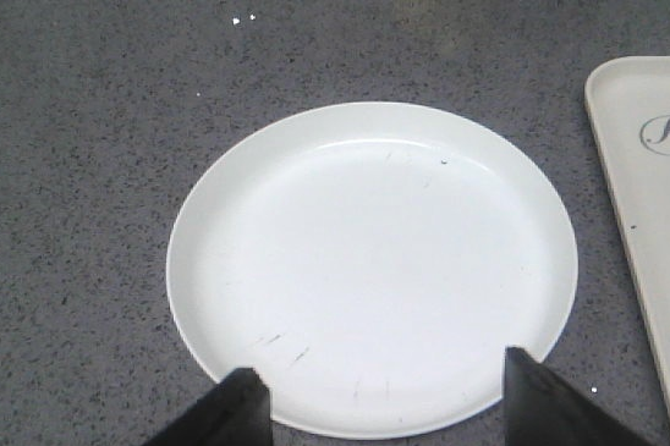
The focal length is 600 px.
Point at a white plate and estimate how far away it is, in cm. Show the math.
Pixel: (362, 255)
Opposite edges: (166, 270), (576, 270)
Apparent size = 576 − 166 = 410 px
Physical size ≈ 18.1 cm
Depth = focal length × physical size / apparent size = 600 × 18.1 / 410 = 26.5 cm
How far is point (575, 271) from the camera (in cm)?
26.2
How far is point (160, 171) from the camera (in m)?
0.329
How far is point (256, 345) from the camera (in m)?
0.265
